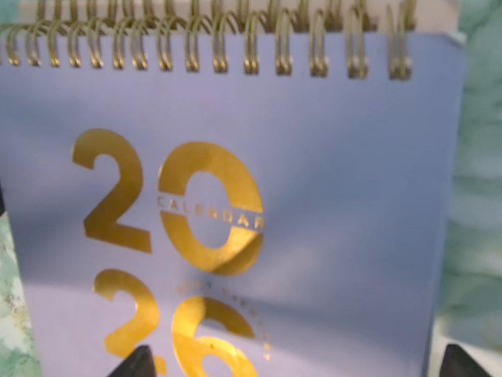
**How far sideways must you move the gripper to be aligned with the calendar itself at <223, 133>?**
0.017m to the left

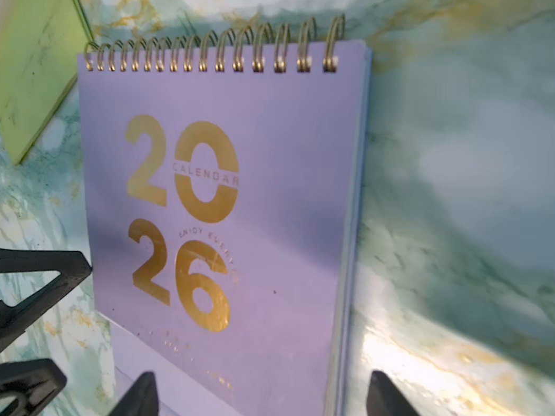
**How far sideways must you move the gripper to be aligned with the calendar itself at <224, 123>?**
0.011m to the left

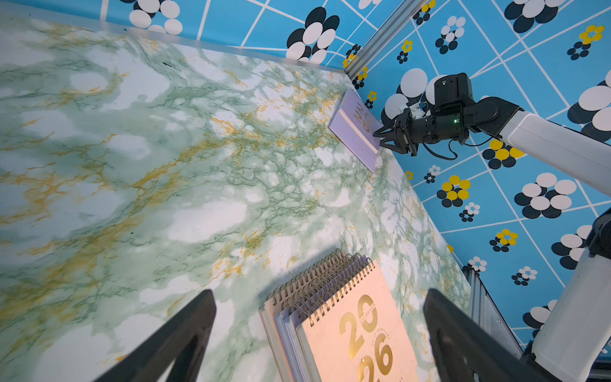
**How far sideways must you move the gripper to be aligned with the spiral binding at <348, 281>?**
0.042m to the right

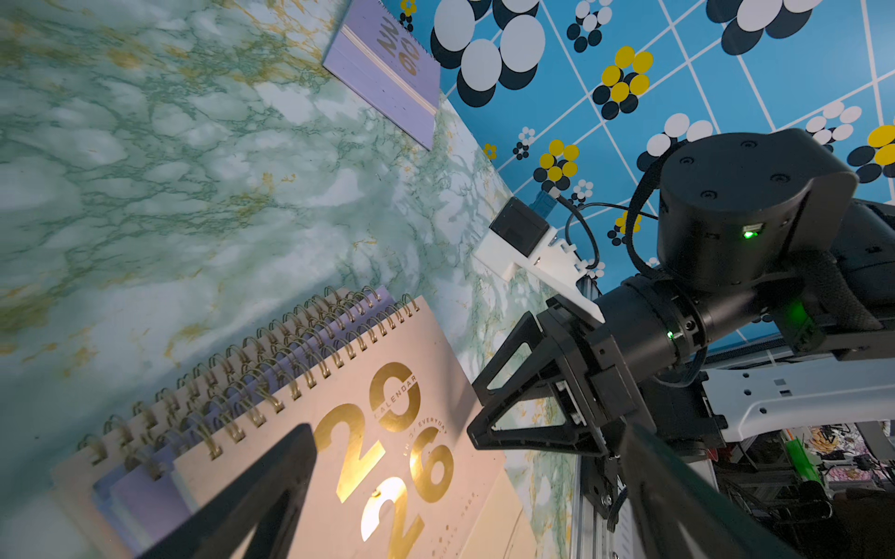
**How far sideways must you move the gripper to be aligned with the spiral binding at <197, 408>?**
0.125m to the left

